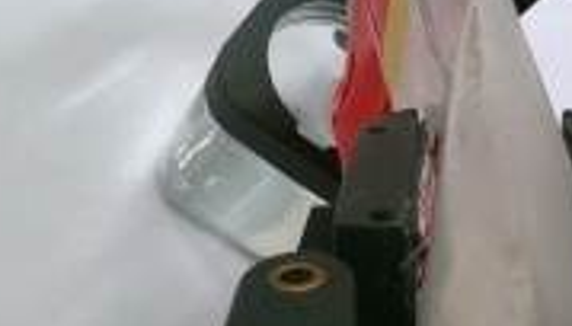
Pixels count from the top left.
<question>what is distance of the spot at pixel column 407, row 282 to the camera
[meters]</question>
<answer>0.080 m</answer>
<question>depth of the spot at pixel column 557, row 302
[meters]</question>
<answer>0.070 m</answer>
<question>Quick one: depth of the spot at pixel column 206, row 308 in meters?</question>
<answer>0.263 m</answer>
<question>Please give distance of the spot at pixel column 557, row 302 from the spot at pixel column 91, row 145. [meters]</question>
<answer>0.227 m</answer>
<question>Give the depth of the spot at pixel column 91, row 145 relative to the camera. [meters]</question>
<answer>0.273 m</answer>
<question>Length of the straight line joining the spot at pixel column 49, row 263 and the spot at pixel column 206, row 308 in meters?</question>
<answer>0.054 m</answer>
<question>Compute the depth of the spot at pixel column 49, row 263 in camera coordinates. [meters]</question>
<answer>0.251 m</answer>
